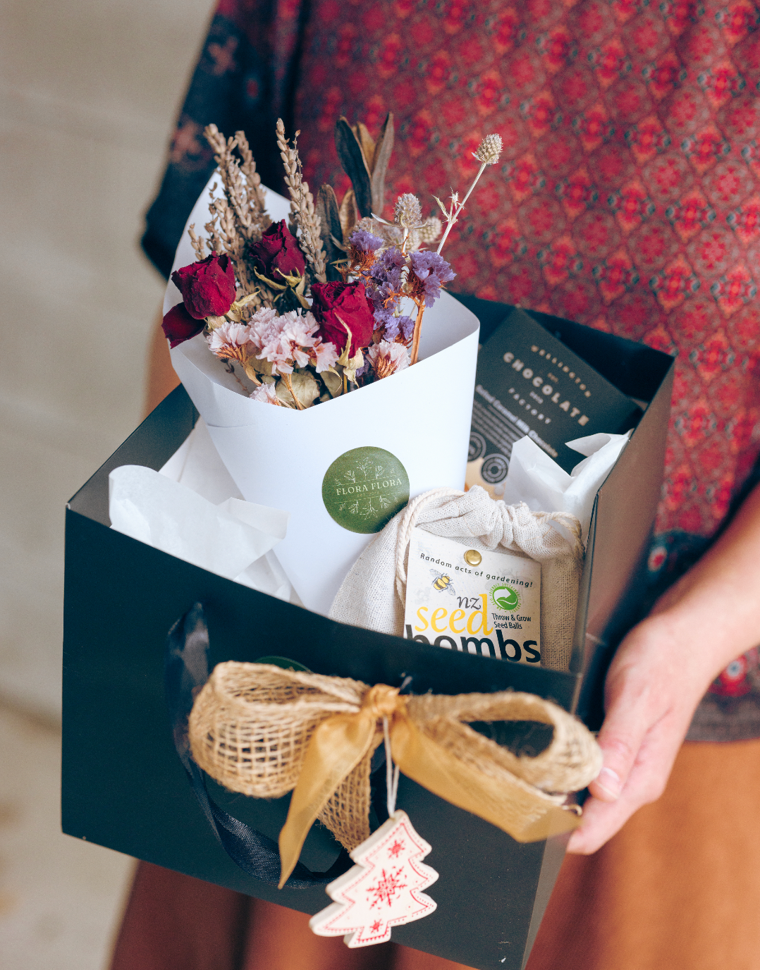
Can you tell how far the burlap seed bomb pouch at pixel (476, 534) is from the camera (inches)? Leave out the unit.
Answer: 18.5
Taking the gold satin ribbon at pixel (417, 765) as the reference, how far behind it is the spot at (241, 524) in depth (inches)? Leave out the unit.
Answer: 3.6
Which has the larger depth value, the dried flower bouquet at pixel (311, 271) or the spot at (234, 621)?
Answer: dried flower bouquet at pixel (311, 271)
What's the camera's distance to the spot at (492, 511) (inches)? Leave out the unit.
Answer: 18.2
